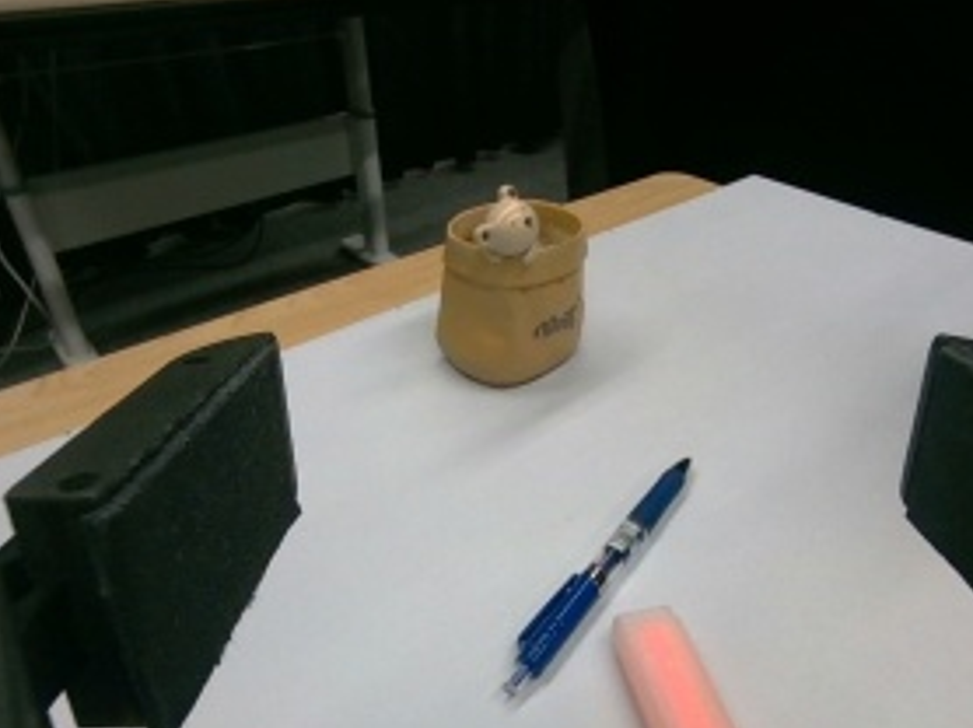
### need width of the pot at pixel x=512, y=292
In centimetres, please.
About 7.6 cm across.

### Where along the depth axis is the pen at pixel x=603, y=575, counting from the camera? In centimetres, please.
The pen at pixel x=603, y=575 sits about 30.2 cm away.

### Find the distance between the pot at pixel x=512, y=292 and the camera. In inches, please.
Close to 15.4 in.

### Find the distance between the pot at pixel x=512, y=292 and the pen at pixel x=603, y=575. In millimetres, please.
Roughly 159 mm in a straight line.

